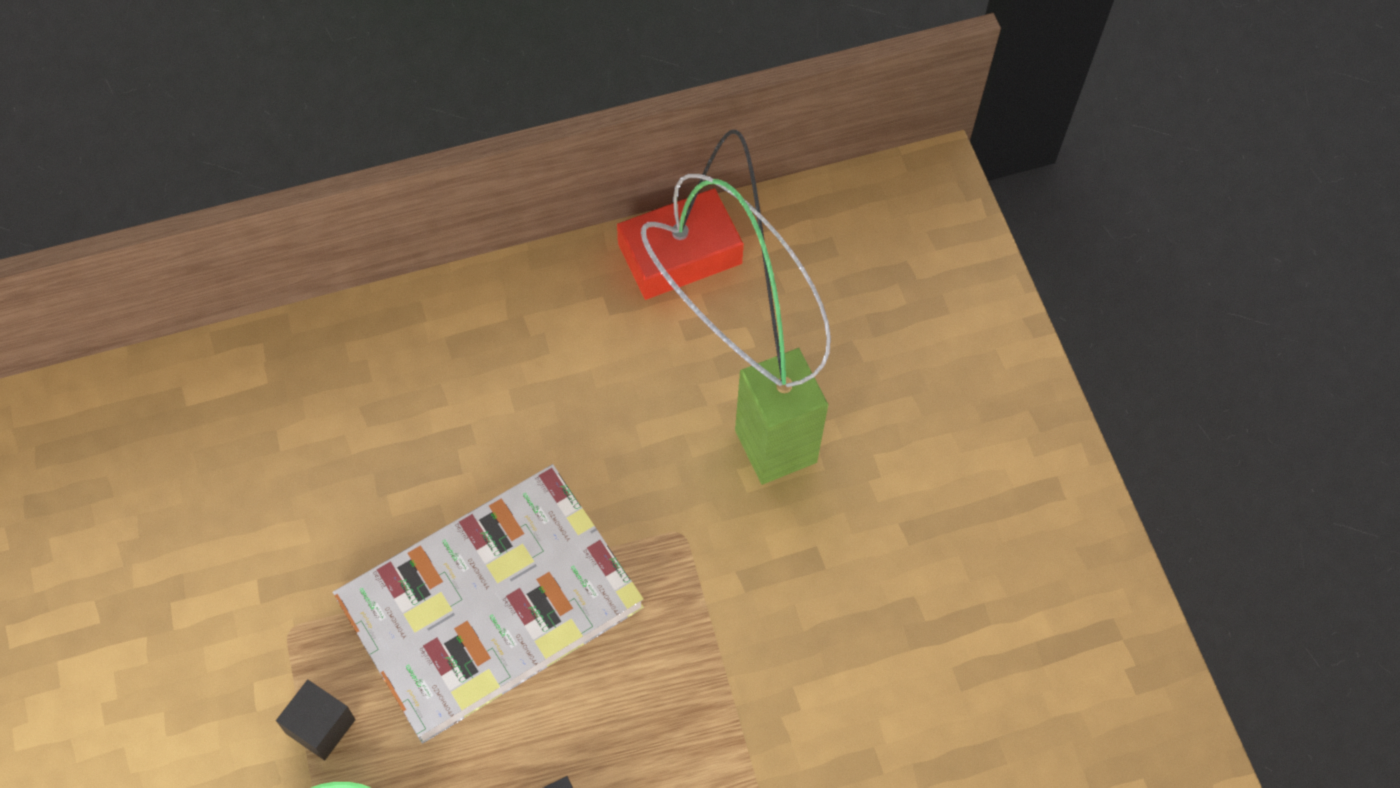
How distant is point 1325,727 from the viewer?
254.7 cm

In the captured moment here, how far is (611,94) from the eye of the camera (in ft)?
9.881

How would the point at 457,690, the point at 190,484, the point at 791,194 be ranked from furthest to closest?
1. the point at 791,194
2. the point at 190,484
3. the point at 457,690

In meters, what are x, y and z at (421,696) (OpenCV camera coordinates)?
(-0.256, 0.278, 1.600)

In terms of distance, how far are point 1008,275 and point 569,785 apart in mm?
706

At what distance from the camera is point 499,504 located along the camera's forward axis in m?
1.684

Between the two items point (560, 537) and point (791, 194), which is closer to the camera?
point (560, 537)

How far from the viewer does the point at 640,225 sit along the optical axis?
70.87 inches

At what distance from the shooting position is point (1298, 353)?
2814mm

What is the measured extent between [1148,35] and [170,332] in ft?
6.408

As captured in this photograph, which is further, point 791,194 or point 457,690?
point 791,194

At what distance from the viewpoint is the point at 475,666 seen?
5.293 feet

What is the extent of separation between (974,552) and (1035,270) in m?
1.262

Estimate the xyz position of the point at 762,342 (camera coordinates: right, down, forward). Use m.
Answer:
(0.064, -0.053, 1.794)

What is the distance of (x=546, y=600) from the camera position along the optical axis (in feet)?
5.388

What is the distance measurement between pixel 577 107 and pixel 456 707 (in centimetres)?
160.5

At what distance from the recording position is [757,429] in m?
1.648
